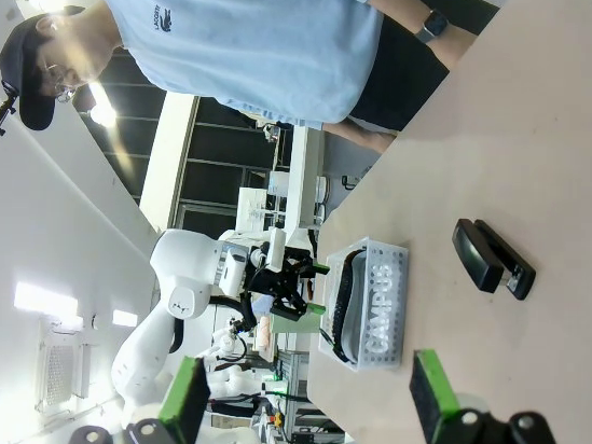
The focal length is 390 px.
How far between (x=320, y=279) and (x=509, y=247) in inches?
37.14

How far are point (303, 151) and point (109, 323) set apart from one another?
114.62 inches

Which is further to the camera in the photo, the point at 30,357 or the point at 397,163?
the point at 30,357

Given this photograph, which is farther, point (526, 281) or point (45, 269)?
point (45, 269)

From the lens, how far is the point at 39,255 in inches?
95.34

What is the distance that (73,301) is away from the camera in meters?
2.938

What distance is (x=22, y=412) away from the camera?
200.1 cm

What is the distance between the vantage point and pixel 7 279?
78.98 inches

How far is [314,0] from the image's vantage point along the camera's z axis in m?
0.597

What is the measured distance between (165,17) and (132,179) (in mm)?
5734

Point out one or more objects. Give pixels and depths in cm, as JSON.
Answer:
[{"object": "stapler", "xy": [493, 258], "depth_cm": 32.5}]

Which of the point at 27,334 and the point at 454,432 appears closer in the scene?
the point at 454,432

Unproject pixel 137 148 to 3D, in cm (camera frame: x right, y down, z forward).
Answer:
(-258.7, -123.4, 598.6)

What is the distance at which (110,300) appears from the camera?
3.802 m

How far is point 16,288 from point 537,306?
2.779m

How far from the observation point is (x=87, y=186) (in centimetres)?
314.1

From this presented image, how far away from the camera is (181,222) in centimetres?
577.7

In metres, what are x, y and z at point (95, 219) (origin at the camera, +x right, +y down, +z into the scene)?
(-1.887, -0.043, 3.357)
